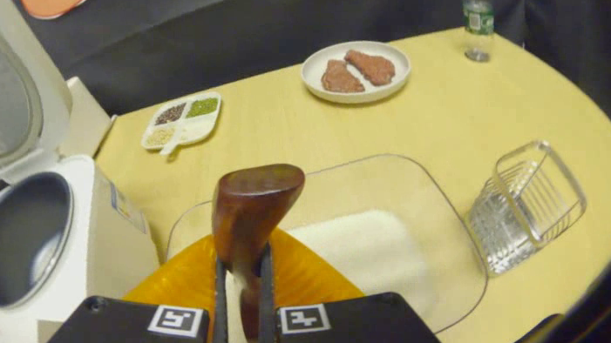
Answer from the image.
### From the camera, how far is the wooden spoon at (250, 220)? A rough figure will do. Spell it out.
nine centimetres

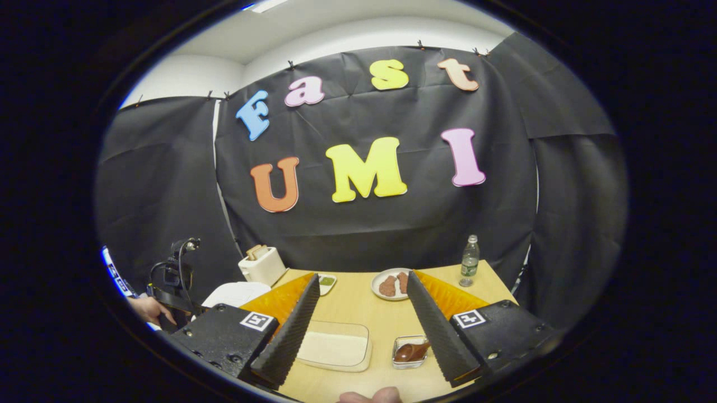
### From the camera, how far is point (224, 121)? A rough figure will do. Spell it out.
seventy-nine centimetres

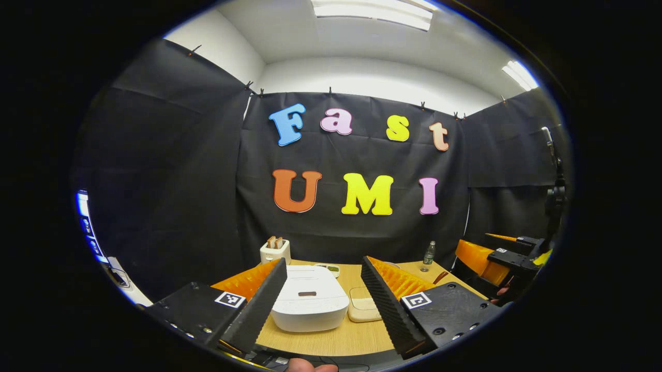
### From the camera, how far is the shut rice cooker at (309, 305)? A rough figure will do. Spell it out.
thirty-one centimetres

